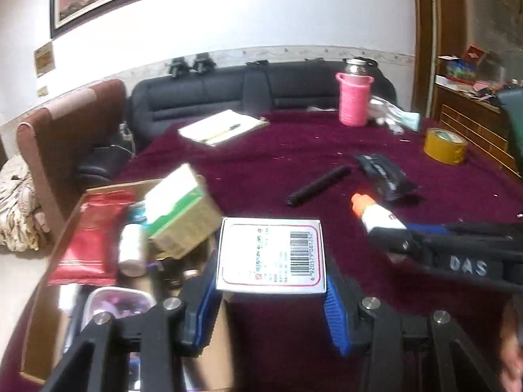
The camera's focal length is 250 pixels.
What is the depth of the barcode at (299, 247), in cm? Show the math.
Real span ≈ 1.9 cm
Edges: (299, 231), (300, 275)
Apparent span = sqrt((300 - 299)^2 + (275 - 231)^2) = 44 px
Distance = focal length * real span / apparent span = 250 * 1.9 / 44 = 10.8 cm
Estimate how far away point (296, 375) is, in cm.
15.5
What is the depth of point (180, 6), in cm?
129.2
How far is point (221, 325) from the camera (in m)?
0.164
